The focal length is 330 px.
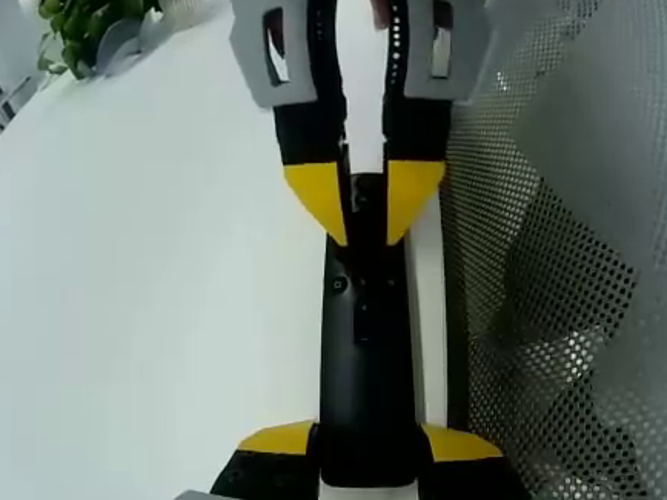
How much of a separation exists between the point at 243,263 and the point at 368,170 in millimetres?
90

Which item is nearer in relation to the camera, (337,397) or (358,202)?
(337,397)

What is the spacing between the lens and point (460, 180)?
178 mm

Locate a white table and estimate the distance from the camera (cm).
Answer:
(125, 268), 17.5 cm

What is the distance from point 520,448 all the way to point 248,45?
0.189 meters

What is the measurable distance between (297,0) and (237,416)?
0.519 ft

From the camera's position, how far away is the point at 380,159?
0.637 feet

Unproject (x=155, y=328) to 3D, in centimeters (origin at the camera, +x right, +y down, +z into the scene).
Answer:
(-9.6, 4.0, 15.2)

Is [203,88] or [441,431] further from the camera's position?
[203,88]

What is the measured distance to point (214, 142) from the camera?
224 millimetres

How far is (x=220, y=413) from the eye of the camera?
12.8 centimetres

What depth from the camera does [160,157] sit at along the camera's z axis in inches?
8.89

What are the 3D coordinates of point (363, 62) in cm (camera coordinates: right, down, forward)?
(2.3, -17.6, 26.7)

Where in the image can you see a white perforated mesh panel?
[647, 222]

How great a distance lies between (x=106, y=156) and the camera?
0.805ft

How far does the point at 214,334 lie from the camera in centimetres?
14.8

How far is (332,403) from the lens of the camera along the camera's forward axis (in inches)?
4.59

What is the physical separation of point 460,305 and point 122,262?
7.91 inches
